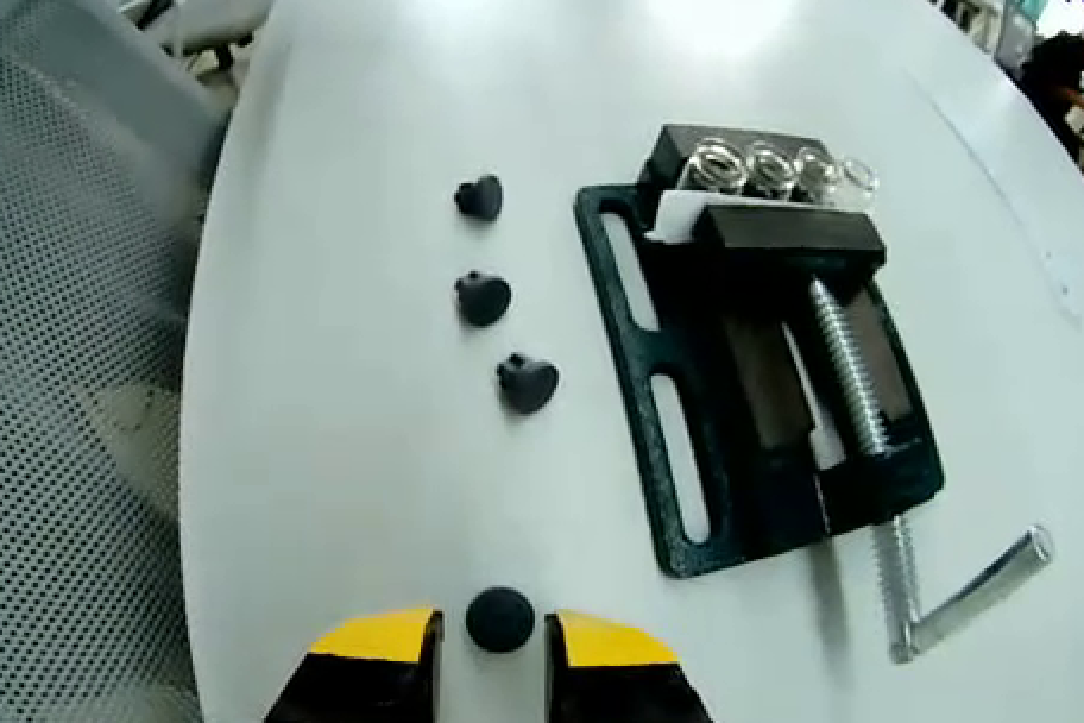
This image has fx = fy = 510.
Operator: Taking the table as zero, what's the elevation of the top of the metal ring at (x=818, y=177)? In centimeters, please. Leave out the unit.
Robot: 5.2
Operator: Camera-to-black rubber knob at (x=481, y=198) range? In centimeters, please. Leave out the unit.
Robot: 18.4
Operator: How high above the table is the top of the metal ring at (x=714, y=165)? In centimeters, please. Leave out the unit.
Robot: 5.1
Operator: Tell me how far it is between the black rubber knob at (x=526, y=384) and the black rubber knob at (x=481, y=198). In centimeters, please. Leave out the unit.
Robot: 7.8
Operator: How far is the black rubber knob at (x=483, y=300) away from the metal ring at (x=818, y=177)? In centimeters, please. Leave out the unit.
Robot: 13.1
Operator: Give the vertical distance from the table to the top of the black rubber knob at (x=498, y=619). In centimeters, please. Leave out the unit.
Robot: 1.5
